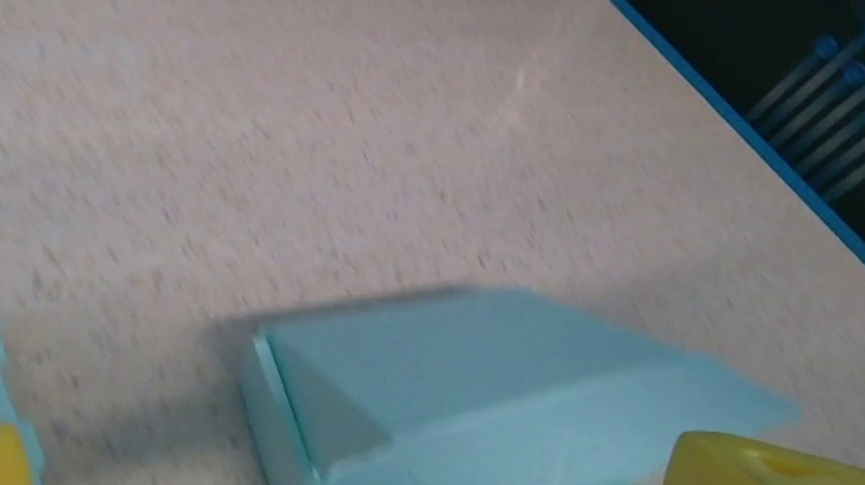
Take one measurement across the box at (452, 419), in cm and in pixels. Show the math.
Real size ≈ 17.1 cm
Edge pixels: (268, 478), (677, 349)
Size in pixels = sqrt((677 - 268)^2 + (478 - 349)^2) = 429 px
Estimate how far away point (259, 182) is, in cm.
38.5
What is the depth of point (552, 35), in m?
0.637
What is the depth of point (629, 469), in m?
0.189
